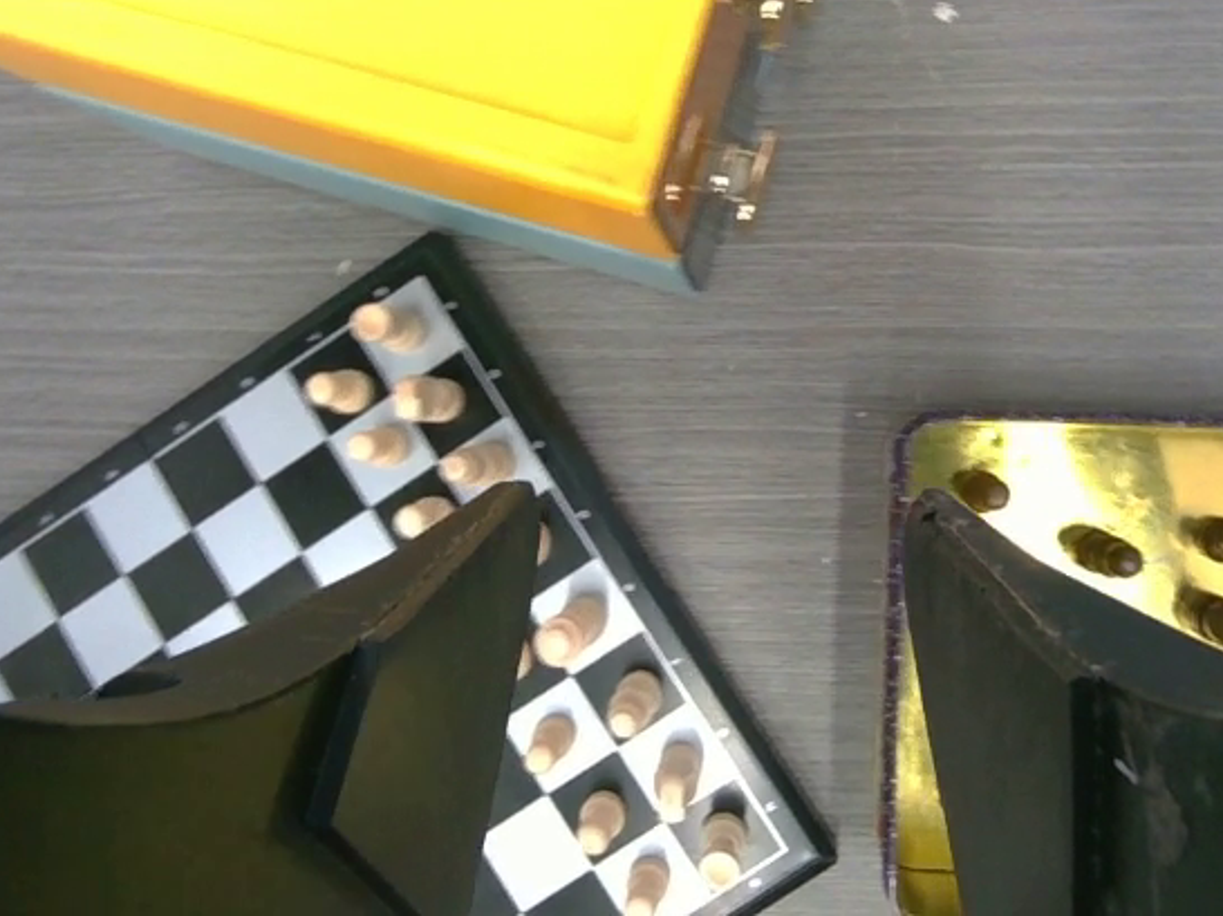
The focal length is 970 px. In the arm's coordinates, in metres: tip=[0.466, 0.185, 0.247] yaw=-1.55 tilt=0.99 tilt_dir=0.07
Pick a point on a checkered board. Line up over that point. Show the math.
Checkered board: pixel (225, 513)
Going straight down, the gripper lands at: (759, 506)
Error right in the image ~ -0.205 m
Error up in the image ~ -0.004 m
Image right, in the arm's axes = (cos(yaw), sin(yaw)) = (cos(-1.55), sin(-1.55)) = (0.021, -1.000)
Image up, in the arm's axes = (-sin(yaw), cos(yaw)) = (1.000, 0.021)
Move = error right * image right + error up * image up = -0.205 * (0.021, -1.000) + (-0.004) * (1.000, 0.021) = (-0.008, 0.205) m
New position = tip + move = (0.466, 0.185) + (-0.008, 0.205) = (0.458, 0.390) m
Length of the move = sqrt((-0.008)**2 + 0.205**2) = 0.205 m
Lined up before moving (within 0.02 m)? 0.205 >= 0.02, so no
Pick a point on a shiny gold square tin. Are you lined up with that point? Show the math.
Shiny gold square tin: pixel (1130, 484)
Going straight down, the gripper lands at: (759, 506)
Error right in the image ~ 0.140 m
Error up in the image ~ 0.008 m
Image right, in the arm's axes = (cos(yaw), sin(yaw)) = (cos(-1.55), sin(-1.55)) = (0.021, -1.000)
Image up, in the arm's axes = (-sin(yaw), cos(yaw)) = (1.000, 0.021)
Move = error right * image right + error up * image up = 0.140 * (0.021, -1.000) + 0.008 * (1.000, 0.021) = (0.011, -0.140) m
New position = tip + move = (0.466, 0.185) + (0.011, -0.140) = (0.477, 0.045) m
Length of the move = sqrt(0.011**2 + (-0.140)**2) = 0.140 m
Lined up (within 0.02 m)? 0.140 >= 0.02, so no
